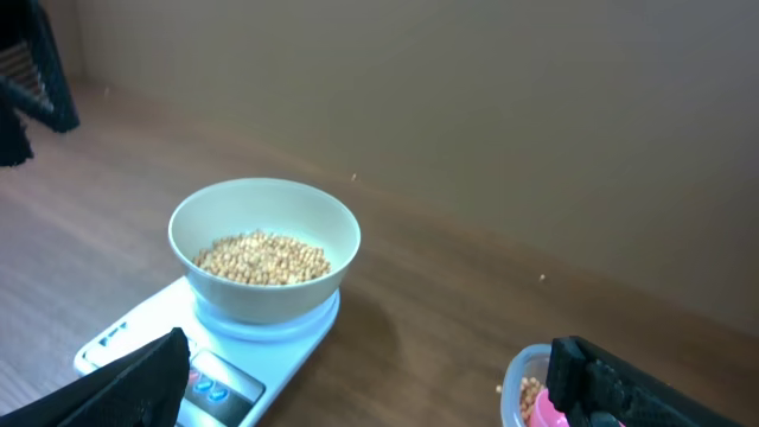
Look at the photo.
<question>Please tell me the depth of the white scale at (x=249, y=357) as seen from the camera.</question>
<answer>32.2 centimeters.</answer>
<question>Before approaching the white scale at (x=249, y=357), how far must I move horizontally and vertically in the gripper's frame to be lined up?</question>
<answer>Left by 10.7 centimeters / down by 17.4 centimeters.</answer>
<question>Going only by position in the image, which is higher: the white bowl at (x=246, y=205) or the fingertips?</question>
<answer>The white bowl at (x=246, y=205).</answer>
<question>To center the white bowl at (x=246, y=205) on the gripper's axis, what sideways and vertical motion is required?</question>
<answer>Left by 14.1 centimeters / down by 9.3 centimeters.</answer>
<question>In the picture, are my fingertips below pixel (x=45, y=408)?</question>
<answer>No.</answer>
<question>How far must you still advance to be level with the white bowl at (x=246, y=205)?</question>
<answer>30.5 centimeters.</answer>
